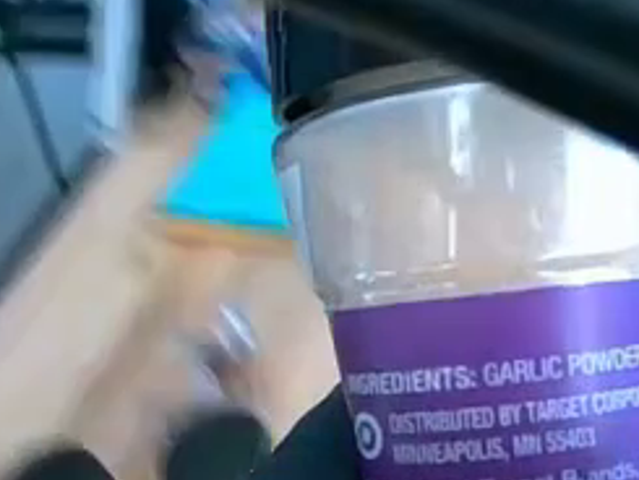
1. Checking: how far is the purple-labelled garlic powder jar at pixel [502, 429] from my camera right now?
7.0cm.
2. Estimate depth: the point at [507, 142].
7.1cm.
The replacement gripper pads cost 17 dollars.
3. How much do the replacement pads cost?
17 dollars.
4. How far are the point at [379, 460] and the purple-labelled garlic powder jar at pixel [502, 429] from each other?
1.3cm.
5. Where along the depth axis is the point at [366, 429], counting from the camera?
7.8cm.
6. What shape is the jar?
The jar is roughly cylindrical.
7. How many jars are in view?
There is one jar in view.
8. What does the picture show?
A close-up of a clear seasoning jar with a purple label and dark lid, with a blurry tan surface and a bright blue item behind it.
